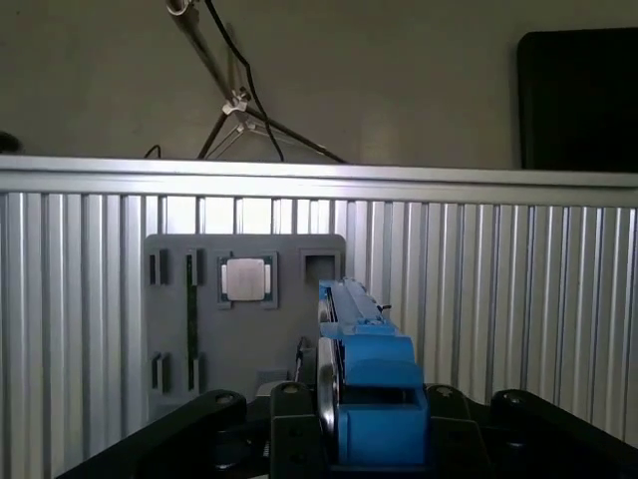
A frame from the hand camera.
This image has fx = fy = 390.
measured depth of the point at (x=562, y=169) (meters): 1.174
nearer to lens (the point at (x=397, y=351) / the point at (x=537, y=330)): point at (x=397, y=351)
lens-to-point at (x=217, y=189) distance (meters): 0.410
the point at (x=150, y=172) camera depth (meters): 0.404
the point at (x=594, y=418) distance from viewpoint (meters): 0.445
